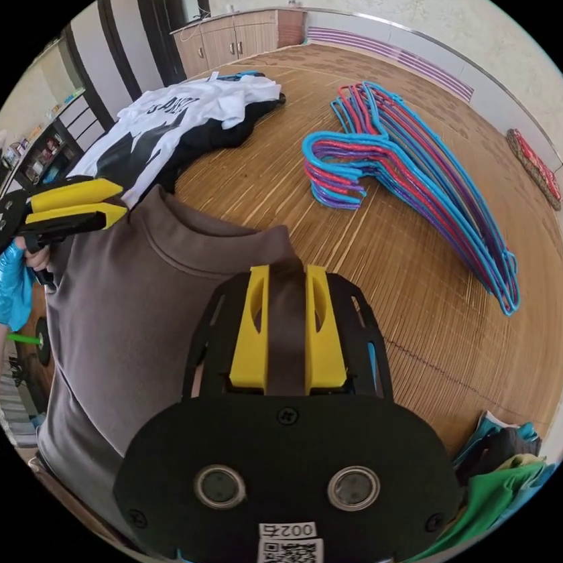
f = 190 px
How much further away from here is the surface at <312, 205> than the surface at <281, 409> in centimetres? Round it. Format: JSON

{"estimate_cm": 19}

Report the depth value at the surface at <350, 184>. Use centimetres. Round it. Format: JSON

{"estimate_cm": 17}

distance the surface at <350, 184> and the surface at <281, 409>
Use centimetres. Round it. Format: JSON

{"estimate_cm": 20}

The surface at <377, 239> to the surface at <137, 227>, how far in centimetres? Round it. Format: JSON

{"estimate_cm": 33}

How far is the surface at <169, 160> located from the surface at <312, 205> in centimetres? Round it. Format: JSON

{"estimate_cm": 25}

